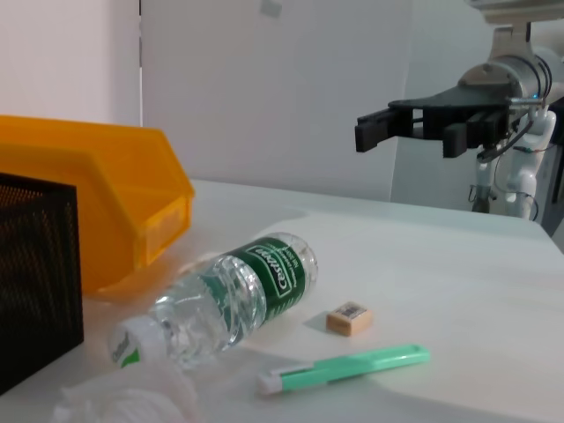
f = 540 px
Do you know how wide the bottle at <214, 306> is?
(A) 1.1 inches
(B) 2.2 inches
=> B
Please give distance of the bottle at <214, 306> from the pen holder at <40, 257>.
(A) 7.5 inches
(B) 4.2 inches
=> B
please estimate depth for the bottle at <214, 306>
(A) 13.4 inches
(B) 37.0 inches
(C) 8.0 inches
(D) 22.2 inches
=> A
